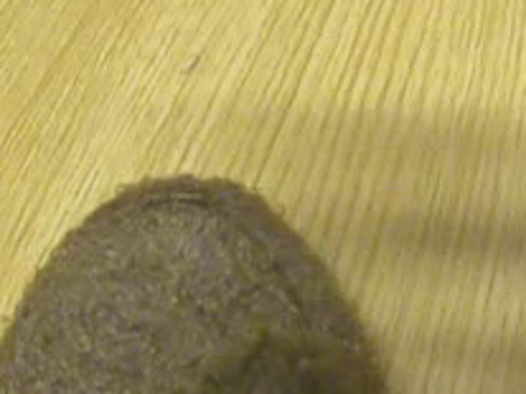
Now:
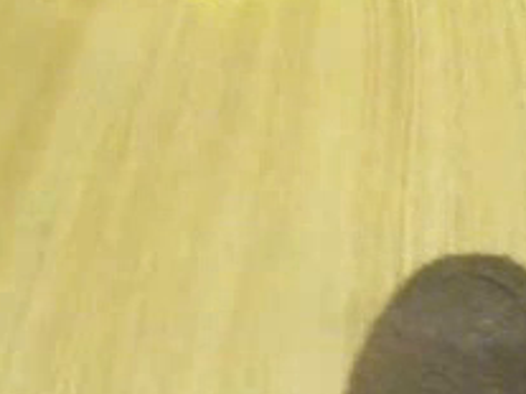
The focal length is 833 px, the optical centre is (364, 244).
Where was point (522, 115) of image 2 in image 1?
out of view
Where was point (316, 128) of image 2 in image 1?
out of view
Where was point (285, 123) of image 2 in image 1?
out of view
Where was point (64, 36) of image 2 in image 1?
out of view
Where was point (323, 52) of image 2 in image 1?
out of view
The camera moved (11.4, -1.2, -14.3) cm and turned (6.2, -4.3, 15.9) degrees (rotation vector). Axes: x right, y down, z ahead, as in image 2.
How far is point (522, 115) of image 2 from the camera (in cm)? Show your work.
Match in image 1: out of view, so can't triangulate
Estimated depth ≈ 37.2 cm
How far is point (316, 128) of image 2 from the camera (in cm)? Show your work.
Match in image 1: out of view, so can't triangulate
Estimated depth ≈ 39.8 cm
